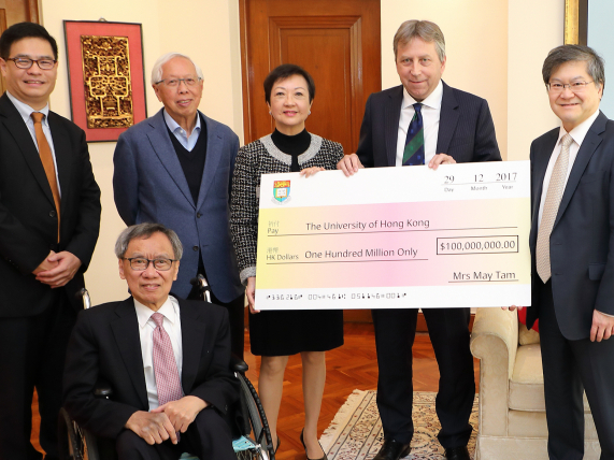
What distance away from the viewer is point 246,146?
7.74ft

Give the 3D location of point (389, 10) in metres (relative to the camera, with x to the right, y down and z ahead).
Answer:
(0.61, -1.61, 4.37)

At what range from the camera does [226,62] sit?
470 cm

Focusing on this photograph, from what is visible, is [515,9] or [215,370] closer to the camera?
[215,370]

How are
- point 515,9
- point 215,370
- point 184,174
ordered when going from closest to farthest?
point 215,370 < point 184,174 < point 515,9

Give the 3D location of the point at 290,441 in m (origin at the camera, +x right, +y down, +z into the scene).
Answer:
(-0.08, 1.01, 2.84)

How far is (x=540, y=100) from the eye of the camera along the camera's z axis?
348 centimetres

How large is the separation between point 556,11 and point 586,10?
0.16 meters

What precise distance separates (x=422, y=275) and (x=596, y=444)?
1.04 metres

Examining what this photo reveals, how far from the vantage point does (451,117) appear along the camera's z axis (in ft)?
7.53

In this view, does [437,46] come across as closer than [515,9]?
Yes

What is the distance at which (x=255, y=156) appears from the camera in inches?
91.3

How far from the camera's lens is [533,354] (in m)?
2.68

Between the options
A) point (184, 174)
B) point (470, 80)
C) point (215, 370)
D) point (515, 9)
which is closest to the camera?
point (215, 370)

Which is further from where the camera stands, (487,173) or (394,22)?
(394,22)

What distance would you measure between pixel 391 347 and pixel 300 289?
1.81ft

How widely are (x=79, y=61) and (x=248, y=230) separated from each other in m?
2.65

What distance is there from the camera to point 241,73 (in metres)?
4.77

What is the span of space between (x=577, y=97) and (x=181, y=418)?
1.62m

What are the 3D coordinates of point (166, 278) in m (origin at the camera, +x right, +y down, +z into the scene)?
(-0.46, 0.16, 1.93)

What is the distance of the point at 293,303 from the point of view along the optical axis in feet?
7.13

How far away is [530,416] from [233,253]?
1.38m

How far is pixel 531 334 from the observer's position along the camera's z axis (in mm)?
2838
